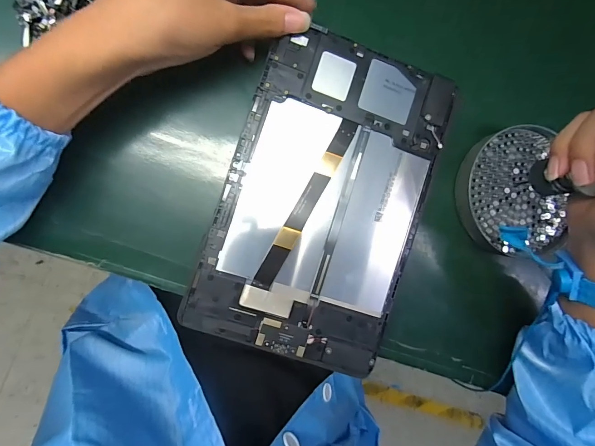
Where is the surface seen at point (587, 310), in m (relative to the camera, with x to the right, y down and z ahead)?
(0.197, 0.059, 0.224)

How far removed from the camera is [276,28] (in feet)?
0.78

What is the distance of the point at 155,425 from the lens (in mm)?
286

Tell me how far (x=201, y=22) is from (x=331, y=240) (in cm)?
16.4

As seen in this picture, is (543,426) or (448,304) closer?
(543,426)

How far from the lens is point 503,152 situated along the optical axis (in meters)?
0.29

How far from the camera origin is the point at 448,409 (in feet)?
3.36

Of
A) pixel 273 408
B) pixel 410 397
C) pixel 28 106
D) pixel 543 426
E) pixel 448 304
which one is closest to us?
pixel 28 106

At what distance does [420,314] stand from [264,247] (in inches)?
6.00

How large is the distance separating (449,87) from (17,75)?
0.28m

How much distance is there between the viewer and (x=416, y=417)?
1.06 meters

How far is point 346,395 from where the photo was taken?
17.98 inches

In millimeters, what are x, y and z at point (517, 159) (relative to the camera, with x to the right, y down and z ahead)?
(192, -56, 288)

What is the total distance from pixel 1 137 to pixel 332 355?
249 mm

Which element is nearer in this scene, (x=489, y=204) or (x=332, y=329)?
(x=332, y=329)

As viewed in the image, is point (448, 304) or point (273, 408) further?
point (273, 408)

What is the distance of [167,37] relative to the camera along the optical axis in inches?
7.61

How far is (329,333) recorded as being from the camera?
255 millimetres

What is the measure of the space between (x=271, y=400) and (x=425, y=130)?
297 millimetres

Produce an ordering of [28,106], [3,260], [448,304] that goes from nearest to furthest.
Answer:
1. [28,106]
2. [448,304]
3. [3,260]

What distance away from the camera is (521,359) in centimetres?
27.3

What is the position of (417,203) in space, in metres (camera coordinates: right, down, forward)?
(0.094, -0.016, 0.261)

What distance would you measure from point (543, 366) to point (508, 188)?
14.5 cm
